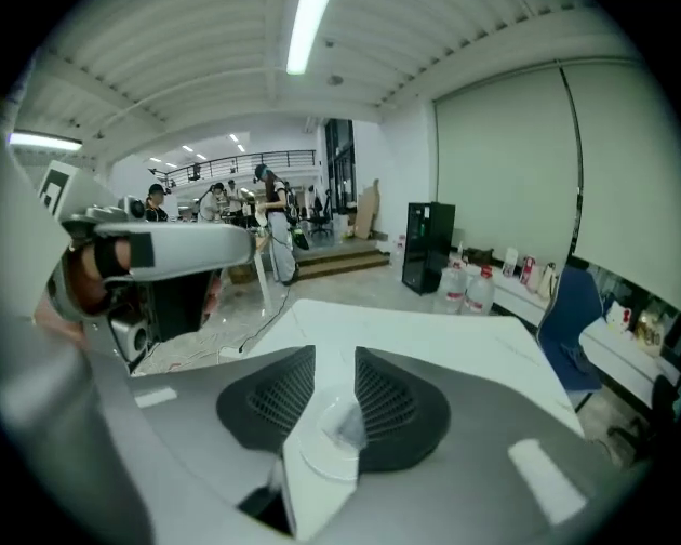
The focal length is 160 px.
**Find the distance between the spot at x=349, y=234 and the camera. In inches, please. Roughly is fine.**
159 in.

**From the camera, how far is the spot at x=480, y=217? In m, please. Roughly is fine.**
1.58 m.

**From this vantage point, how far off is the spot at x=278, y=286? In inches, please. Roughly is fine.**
93 in.

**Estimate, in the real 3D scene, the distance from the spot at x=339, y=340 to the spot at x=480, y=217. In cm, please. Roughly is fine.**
224 cm.

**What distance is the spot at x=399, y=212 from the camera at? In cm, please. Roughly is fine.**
279 cm.

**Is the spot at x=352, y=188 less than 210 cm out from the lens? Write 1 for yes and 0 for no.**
0

